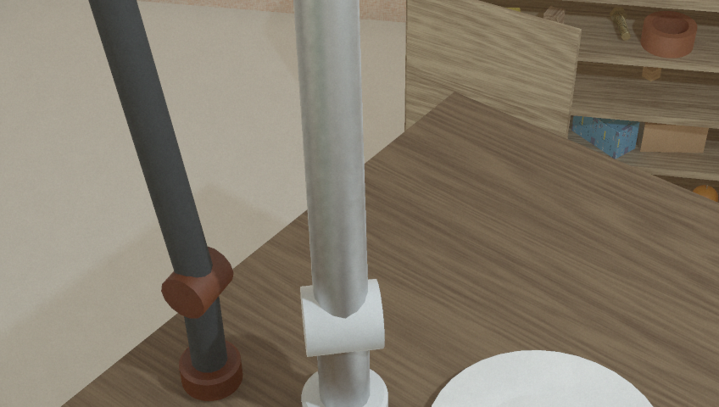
distance camera the point at x=147, y=111
around 3.4 feet
distance camera the point at x=538, y=374
around 4.2 feet
distance camera the point at x=615, y=70
around 8.4 feet
